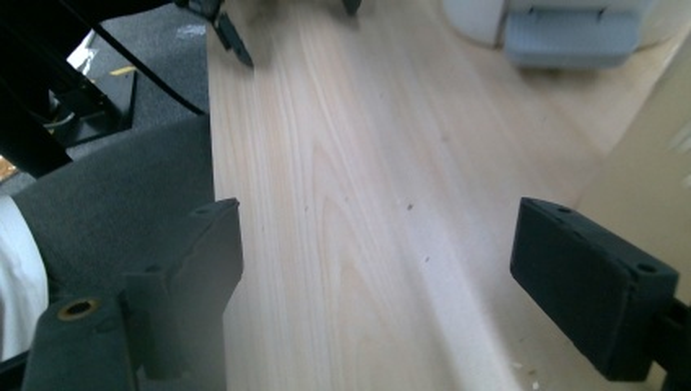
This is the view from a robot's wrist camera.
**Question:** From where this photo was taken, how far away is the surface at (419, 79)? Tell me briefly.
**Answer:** 0.247 meters.

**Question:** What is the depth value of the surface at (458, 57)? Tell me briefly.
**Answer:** The camera is 0.251 meters from the surface at (458, 57).

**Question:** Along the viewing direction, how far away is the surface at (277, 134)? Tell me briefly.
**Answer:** Depth: 0.245 meters.

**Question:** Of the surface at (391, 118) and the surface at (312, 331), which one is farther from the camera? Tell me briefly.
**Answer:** It's the surface at (391, 118).

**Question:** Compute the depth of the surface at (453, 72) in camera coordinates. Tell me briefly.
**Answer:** Around 0.245 meters.

